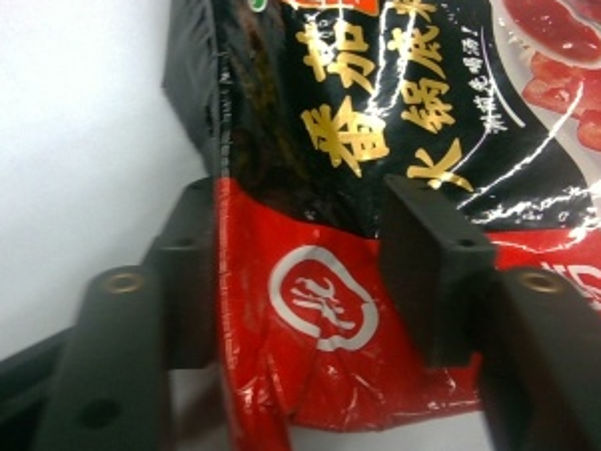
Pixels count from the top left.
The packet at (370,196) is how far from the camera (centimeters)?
Looks like 10.3 cm.
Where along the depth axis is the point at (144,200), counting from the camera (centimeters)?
10.8 cm or so.
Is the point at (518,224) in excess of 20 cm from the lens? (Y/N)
N
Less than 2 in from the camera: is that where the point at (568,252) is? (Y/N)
N
